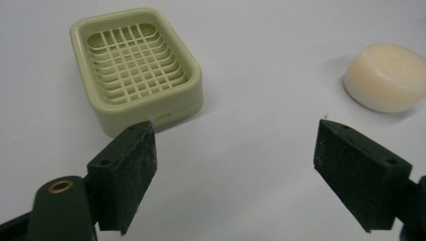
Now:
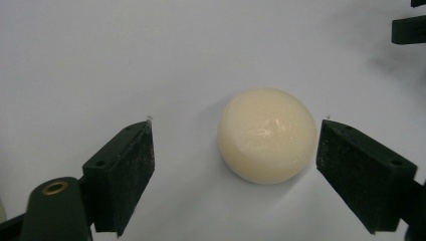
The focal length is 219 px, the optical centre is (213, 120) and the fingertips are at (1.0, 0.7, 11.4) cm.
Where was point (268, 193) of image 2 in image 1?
[384, 119]
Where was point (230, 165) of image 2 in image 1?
[353, 93]
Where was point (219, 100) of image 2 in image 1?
[339, 57]
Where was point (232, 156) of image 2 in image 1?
[365, 80]
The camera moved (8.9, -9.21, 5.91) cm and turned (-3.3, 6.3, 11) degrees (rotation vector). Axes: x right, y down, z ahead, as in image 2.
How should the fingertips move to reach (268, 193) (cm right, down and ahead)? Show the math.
Match in image 1: (384, 119)
Lens distortion: small
With the camera's turn undone = (384, 119) rotated by (3.3, -6.3, -11) degrees = (345, 79)
Parallax in y = 79 - 193 = -114 px
Pixels from centre = 79 - 120 = -41 px
Depth = (focal length * move down - pixels from centre * move ahead) / parallax = (219 * (-9.21) - (-41) * 5.91) / (-114) = (-2016.99 - (-242.31)) / (-114) = -1774.68 / (-114) = 15.6 cm
Right of the camera = (x - centre x) * depth / focal length = (268 - 213) * 15.6 / 219 = 3.9 cm
Down from the camera = (y - centre y) * depth / focal length = (193 - 120) * 15.6 / 219 = 5.2 cm
Offset = (right, down, depth) - fingertips = (3.9, 5.2, 15.6) - (1.0, 0.7, 11.4) = (2.9, 4.5, 4.2) cm
If I closed now, would that point be between the fingertips? no
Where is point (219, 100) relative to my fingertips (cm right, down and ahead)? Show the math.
Match in image 1: (339, 57)
Lens distortion: small
With the camera's turn undone = (339, 57) rotated by (3.3, -6.3, -11) degrees = (296, 27)
Parallax in x = 296 - 219 = 77 px
Pixels from centre = 296 - 213 = 83 px
Depth = (focal length * move right - pixels from centre * move ahead) / parallax = (219 * 8.9 - 83 * 5.91) / 77 = (1949.1 - 490.53) / 77 = 1458.57 / 77 = 18.9 cm
Right of the camera = (x - centre x) * depth / focal length = (219 - 213) * 18.9 / 219 = 0.5 cm
Down from the camera = (y - centre y) * depth / focal length = (100 - 120) * 18.9 / 219 = -1.7 cm
Offset = (right, down, depth) - fingertips = (0.5, -1.7, 18.9) - (1.0, 0.7, 11.4) = (-0.5, -2.4, 7.5) cm
If I closed now, would that point be between the fingertips? no
